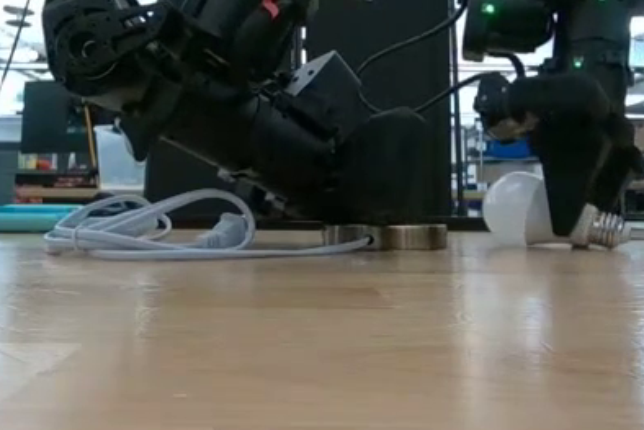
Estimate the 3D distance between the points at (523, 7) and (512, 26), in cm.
1.8
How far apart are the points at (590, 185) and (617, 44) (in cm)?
12.1
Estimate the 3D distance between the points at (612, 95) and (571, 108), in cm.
8.4
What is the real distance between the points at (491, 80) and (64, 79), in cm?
32.9
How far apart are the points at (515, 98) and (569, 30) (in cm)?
10.9
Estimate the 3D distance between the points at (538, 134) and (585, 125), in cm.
3.1
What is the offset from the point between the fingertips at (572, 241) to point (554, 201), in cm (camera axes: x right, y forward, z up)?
-2.1, -1.6, 3.2
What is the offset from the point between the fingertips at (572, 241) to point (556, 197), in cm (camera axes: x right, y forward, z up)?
-2.1, -1.6, 3.5
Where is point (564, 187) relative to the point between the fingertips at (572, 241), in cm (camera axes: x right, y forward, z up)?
-1.7, -2.0, 4.3
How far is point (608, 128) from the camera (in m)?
0.430
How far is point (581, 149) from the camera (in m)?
0.385
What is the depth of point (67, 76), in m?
0.322
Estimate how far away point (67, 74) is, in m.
0.323
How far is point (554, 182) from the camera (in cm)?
39.2
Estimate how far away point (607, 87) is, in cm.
40.6
